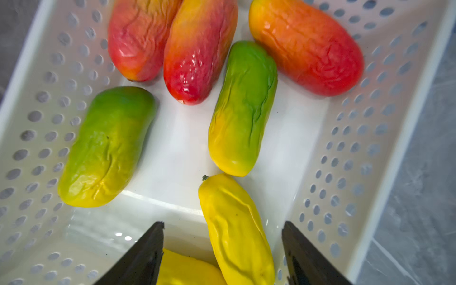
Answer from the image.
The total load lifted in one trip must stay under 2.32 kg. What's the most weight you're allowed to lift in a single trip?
Each trip has to stay under 2.32 kg.

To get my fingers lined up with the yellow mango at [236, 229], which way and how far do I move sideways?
right: 1.2 cm

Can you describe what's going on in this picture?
A gripper is reaching over a pale basket with holes in its sides, which holds several mango-like fruits. Some are red and yellow, some are green shading into yellow, and others are mostly yellow. The basket sits on a grey surface.

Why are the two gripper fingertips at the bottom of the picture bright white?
They aren't white; the fingertips are black.

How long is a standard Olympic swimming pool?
50 metres

